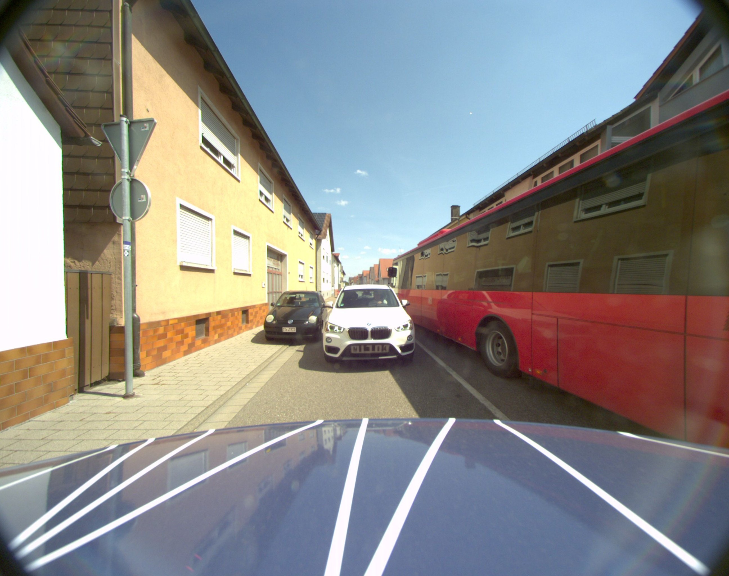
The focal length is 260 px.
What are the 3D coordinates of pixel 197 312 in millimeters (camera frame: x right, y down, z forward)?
(-3991, 507, 6073)

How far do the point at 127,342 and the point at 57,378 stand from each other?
35.6 inches

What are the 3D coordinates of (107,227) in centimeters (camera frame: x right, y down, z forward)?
(-393, -97, 389)

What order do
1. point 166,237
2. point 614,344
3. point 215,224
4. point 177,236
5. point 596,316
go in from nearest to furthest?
point 614,344
point 596,316
point 166,237
point 177,236
point 215,224

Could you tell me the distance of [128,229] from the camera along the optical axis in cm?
339

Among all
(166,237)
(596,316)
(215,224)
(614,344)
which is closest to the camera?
(614,344)

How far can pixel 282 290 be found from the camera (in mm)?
13951

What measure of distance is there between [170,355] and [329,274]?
30.2 m

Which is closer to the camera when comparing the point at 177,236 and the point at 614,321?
the point at 614,321

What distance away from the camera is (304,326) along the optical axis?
6.81 m

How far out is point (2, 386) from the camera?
2.68 metres

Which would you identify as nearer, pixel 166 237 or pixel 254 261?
pixel 166 237

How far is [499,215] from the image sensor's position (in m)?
4.34

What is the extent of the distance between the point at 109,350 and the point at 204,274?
2.70 metres

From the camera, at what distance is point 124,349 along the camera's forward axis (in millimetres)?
3819

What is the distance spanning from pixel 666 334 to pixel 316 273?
23194mm

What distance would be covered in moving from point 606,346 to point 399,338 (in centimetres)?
287

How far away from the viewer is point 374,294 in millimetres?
6432

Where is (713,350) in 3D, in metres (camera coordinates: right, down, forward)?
(2.40, 0.41, 1.77)

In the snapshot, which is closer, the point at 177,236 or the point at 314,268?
the point at 177,236

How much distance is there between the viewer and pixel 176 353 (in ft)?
17.2

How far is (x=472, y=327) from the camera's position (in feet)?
16.2

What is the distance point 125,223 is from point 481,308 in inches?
218
